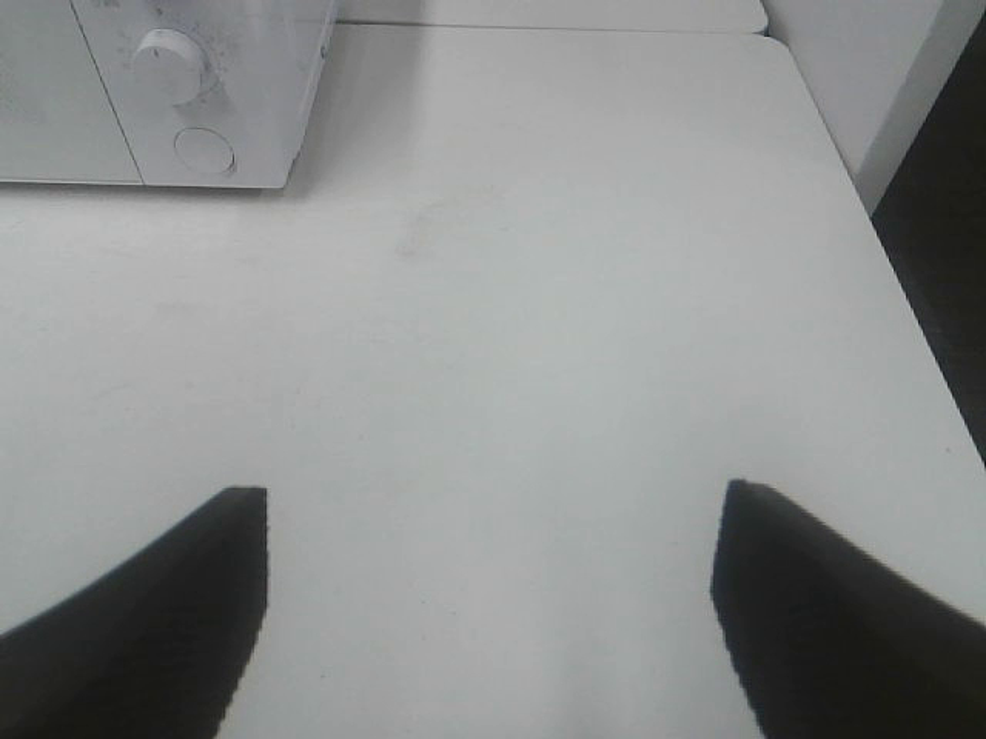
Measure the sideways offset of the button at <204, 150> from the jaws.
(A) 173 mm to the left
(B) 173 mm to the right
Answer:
A
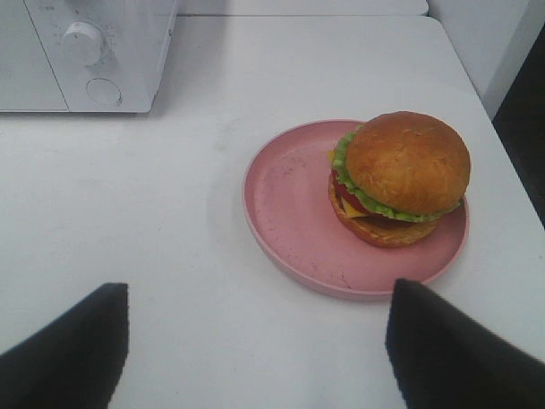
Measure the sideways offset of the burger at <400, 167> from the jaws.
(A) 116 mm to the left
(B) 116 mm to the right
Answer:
B
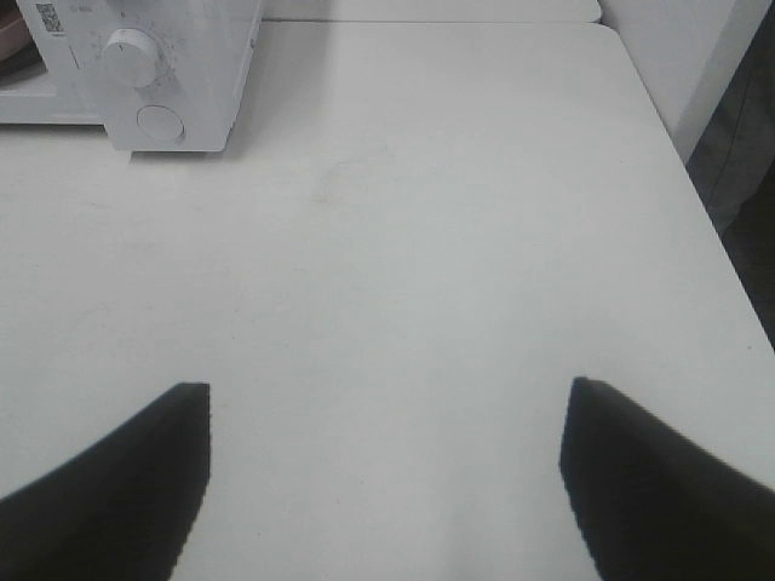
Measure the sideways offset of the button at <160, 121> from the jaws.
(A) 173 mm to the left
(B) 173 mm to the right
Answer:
A
